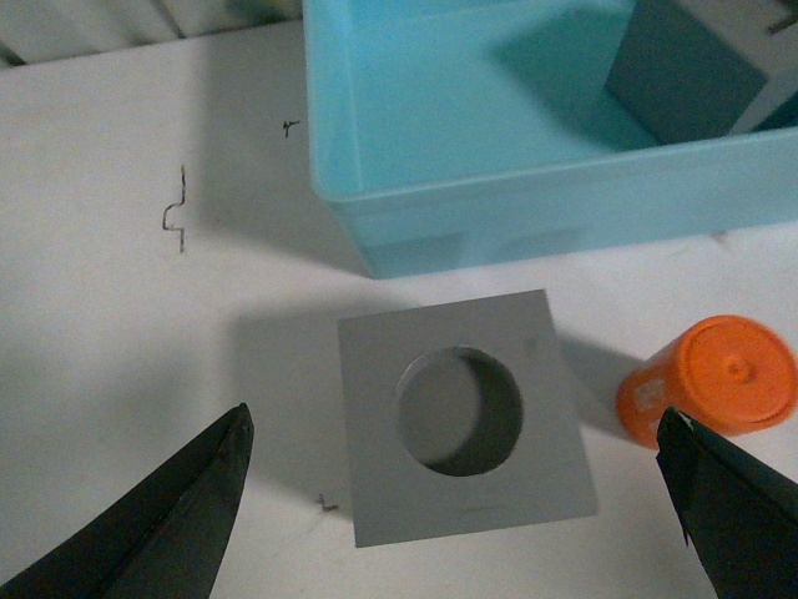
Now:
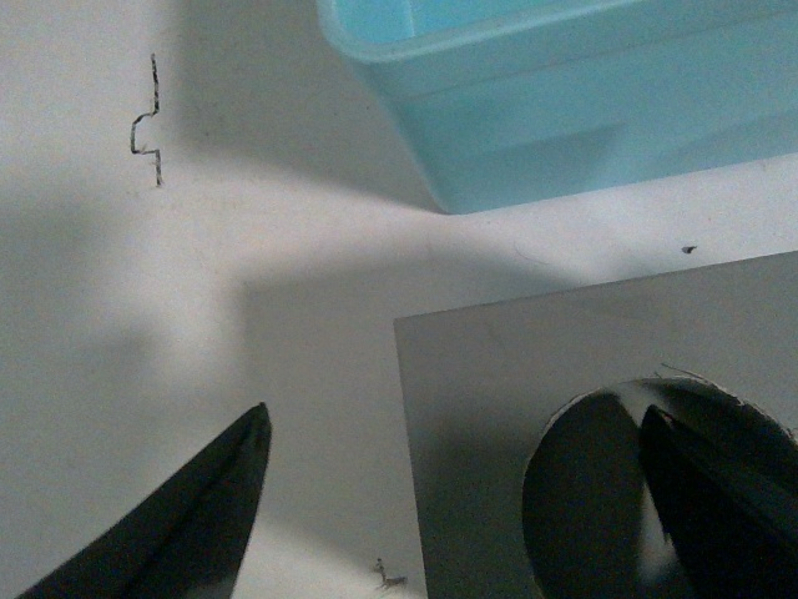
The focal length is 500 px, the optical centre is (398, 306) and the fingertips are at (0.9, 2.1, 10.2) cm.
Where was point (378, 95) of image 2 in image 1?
[338, 215]
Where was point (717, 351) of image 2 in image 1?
[483, 334]
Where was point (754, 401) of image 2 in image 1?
[496, 355]
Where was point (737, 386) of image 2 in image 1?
[490, 349]
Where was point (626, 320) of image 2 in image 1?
[445, 321]
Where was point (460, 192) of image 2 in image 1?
[382, 267]
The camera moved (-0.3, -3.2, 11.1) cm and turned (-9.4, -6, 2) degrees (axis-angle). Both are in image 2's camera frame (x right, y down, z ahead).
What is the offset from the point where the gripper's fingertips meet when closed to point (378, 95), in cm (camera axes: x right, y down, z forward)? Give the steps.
Match in image 1: (338, 215)
Lens distortion: small, but the parallax is too slight for a reliable depth
Depth by eye ≈ 10.9 cm
Right of the camera = (x − centre x) × depth / focal length = (378 − 398) × 10.9 / 500 = -0.4 cm
Down from the camera = (y − centre y) × depth / focal length = (95 − 306) × 10.9 / 500 = -4.6 cm
From the fingertips = (right, down, depth) − fingertips = (-0.4, -4.6, 10.9) − (0.9, 2.1, 10.2) = (-1.3, -6.7, 0.7) cm
Between the fingers? no
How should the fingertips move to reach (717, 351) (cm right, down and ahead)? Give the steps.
Match in image 1: (483, 334)
Lens distortion: small
Without the rotation = (483, 334) rotated by (9.4, 6, -2) degrees = (538, 247)
Parallax in x = 538 − 717 = -179 px
Pixels from centre = 538 − 398 = 140 px
Depth = (focal length × move right − pixels from centre × move ahead) / parallax = (500 × (-0.3) − 140 × 11.1) / (-179) = (-150 − 1554) / (-179) = -1704 / (-179) = 9.5 cm
Right of the camera = (x − centre x) × depth / focal length = (717 − 398) × 9.5 / 500 = 6.1 cm
Down from the camera = (y − centre y) × depth / focal length = (351 − 306) × 9.5 / 500 = 0.9 cm
From the fingertips = (right, down, depth) − fingertips = (6.1, 0.9, 9.5) − (0.9, 2.1, 10.2) = (5.2, -1.2, -0.7) cm
Between the fingers? no
